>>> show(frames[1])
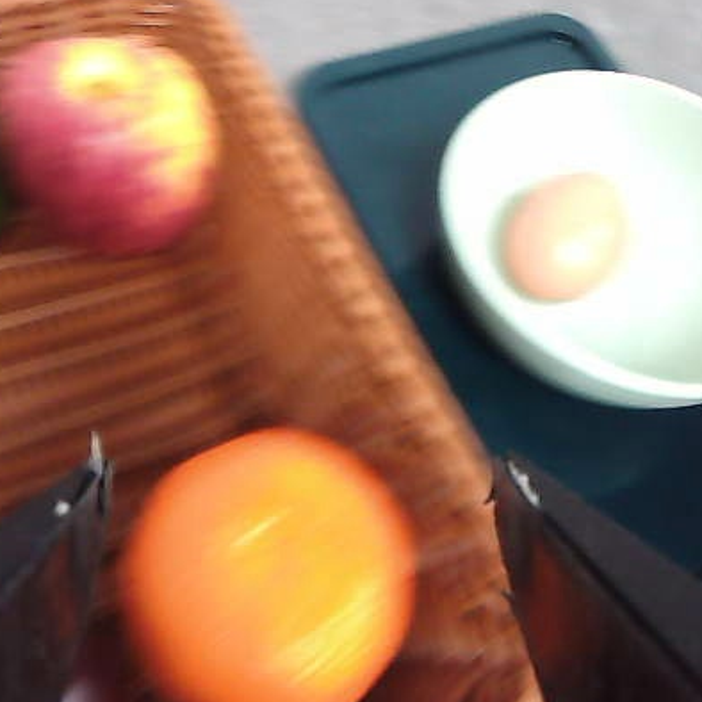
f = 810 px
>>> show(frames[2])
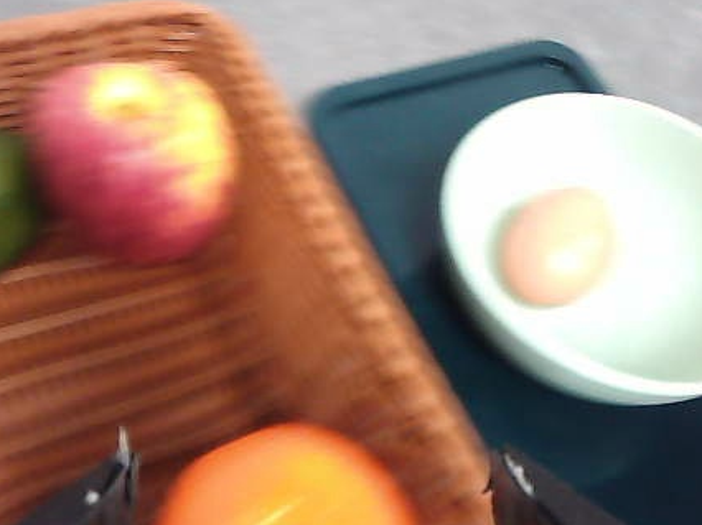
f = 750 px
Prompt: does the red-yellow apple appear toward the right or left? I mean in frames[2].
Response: left

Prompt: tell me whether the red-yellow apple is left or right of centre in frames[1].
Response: left

